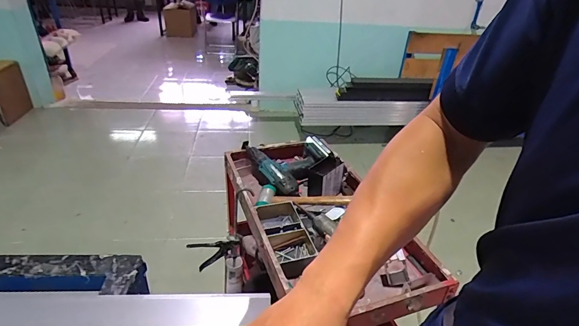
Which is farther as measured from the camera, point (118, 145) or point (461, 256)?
point (118, 145)

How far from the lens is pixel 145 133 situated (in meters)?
2.589

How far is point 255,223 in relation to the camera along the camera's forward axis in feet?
2.782

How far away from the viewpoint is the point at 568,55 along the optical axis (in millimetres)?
229

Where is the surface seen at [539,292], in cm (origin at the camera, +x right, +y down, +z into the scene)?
(15.7, 8.1, 22.1)

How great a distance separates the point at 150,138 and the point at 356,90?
1511mm

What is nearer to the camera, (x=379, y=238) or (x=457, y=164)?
(x=379, y=238)

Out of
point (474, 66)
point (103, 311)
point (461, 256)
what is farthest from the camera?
point (461, 256)

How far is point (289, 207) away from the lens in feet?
3.046

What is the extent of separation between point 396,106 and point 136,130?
6.283 feet

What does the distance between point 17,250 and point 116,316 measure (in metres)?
1.458

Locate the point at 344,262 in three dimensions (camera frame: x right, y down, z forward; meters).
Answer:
(0.050, 0.091, 0.319)

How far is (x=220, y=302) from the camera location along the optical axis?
51.8 cm

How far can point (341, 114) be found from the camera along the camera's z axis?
2.396 metres

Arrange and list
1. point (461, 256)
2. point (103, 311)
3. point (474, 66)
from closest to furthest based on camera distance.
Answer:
point (474, 66), point (103, 311), point (461, 256)

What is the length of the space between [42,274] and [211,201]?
55.75 inches

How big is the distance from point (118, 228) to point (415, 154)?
167.0 centimetres

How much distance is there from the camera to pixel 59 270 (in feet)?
1.843

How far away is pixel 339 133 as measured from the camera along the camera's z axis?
2.692 metres

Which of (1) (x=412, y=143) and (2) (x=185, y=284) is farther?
(2) (x=185, y=284)

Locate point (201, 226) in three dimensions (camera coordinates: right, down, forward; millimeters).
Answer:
(-460, 332, 1830)

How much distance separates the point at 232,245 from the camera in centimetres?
102.9

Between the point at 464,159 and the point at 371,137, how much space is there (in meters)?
2.372
